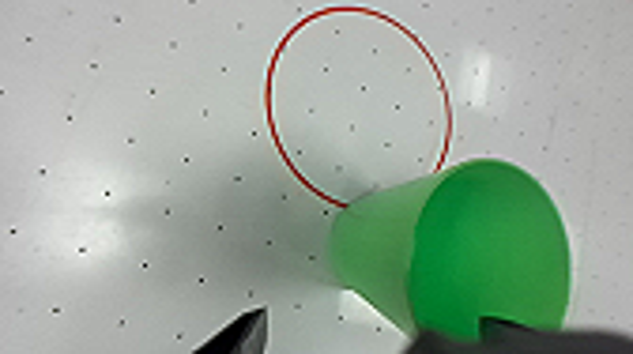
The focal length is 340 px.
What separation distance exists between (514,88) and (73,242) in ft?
0.91

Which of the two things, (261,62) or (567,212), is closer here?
(261,62)

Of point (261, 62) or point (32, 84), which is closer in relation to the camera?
point (32, 84)

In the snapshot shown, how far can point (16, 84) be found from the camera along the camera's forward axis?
0.467ft

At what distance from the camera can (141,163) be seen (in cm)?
15.6

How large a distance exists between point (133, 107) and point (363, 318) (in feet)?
0.52

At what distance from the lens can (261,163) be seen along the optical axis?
0.17 m

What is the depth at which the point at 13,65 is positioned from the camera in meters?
0.14

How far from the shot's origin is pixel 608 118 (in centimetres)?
27.5

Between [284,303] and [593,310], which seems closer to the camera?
[284,303]

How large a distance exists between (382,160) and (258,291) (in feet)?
0.33

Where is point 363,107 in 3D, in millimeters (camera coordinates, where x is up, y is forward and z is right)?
(41, 199, 28)

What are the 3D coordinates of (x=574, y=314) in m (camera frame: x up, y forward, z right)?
(-0.099, 0.245, 0.186)

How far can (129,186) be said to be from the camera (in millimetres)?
154

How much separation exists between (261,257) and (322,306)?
4.2 centimetres

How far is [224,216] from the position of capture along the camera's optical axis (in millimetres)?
167

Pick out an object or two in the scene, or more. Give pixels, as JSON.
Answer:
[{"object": "red ring", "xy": [356, 99]}, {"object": "green cup", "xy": [454, 250]}]

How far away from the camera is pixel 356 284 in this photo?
0.15 metres
